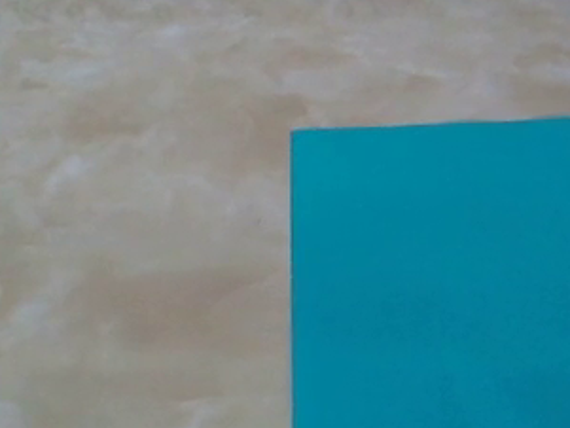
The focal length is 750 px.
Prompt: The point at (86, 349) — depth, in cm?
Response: 20.0 cm

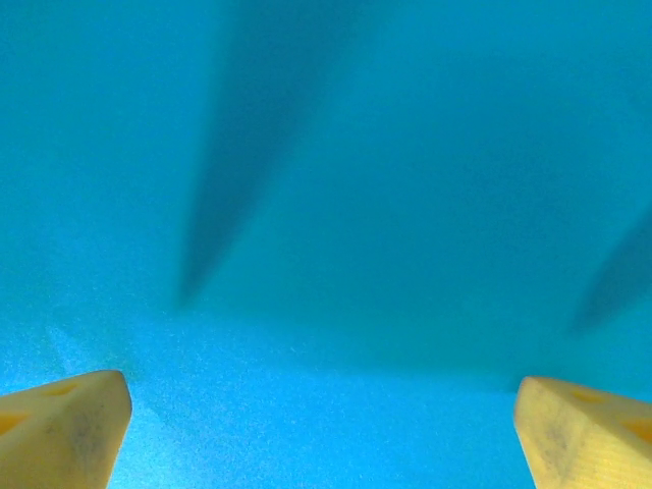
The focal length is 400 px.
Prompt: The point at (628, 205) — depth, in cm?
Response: 8.5 cm

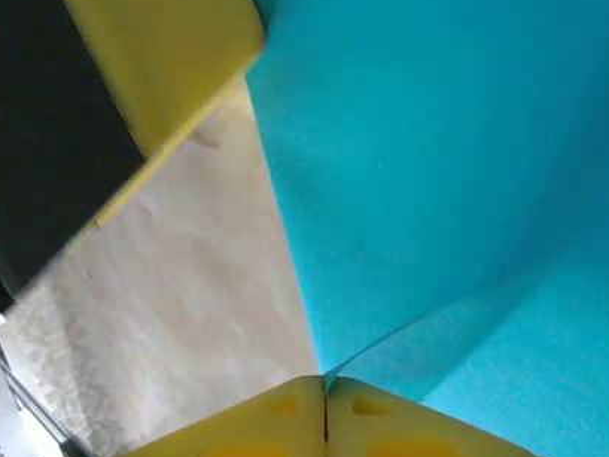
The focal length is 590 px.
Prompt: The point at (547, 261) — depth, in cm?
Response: 10.2 cm

